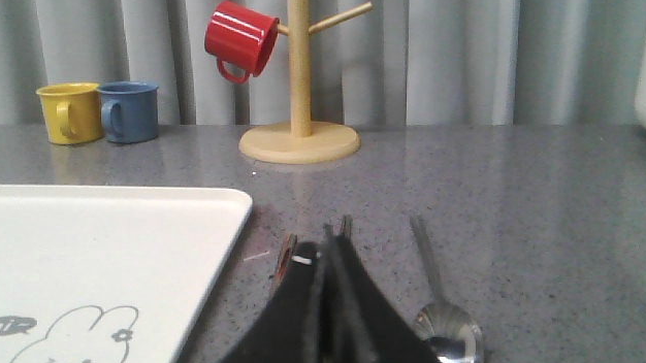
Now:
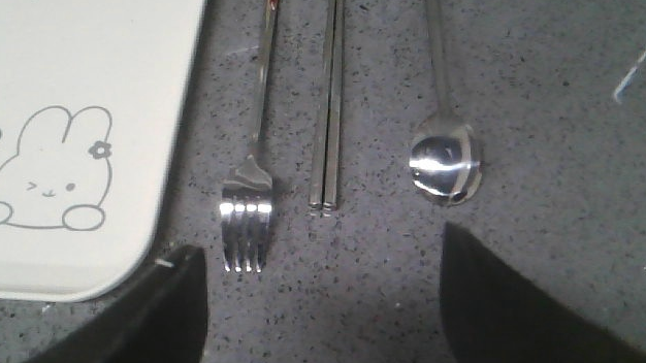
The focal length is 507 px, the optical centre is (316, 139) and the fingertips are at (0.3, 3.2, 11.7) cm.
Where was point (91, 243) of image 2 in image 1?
out of view
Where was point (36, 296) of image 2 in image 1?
out of view
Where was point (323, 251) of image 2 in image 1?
out of view
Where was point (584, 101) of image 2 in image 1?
[572, 308]
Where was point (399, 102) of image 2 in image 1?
[401, 306]
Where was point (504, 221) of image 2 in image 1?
out of view
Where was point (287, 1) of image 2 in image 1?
[302, 243]
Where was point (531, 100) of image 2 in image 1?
[523, 307]
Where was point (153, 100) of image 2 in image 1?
[178, 302]
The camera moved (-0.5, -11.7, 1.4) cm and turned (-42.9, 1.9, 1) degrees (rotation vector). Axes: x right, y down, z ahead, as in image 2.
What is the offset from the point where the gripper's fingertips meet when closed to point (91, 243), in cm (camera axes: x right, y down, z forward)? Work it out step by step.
Match in image 1: out of view, so can't triangulate
Depth by eye ≈ 24.3 cm
Right of the camera = (x - centre x) * depth / focal length = (91 - 316) * 24.3 / 507 = -10.8 cm
Down from the camera = (y - centre y) * depth / focal length = (243 - 139) * 24.3 / 507 = 5.0 cm
From the fingertips = (right, down, depth) - fingertips = (-10.8, 5.0, 24.3) - (0.3, 3.2, 11.7) = (-11.1, 1.8, 12.6) cm
Would closing now pinch that exact spot? no
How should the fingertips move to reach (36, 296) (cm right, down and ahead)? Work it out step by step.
Match in image 1: out of view, so can't triangulate
Depth by eye ≈ 21.8 cm
Right of the camera = (x - centre x) * depth / focal length = (36 - 316) * 21.8 / 507 = -12.0 cm
Down from the camera = (y - centre y) * depth / focal length = (296 - 139) * 21.8 / 507 = 6.8 cm
From the fingertips = (right, down, depth) - fingertips = (-12.0, 6.8, 21.8) - (0.3, 3.2, 11.7) = (-12.3, 3.6, 10.1) cm
Would closing now pinch that exact spot? no
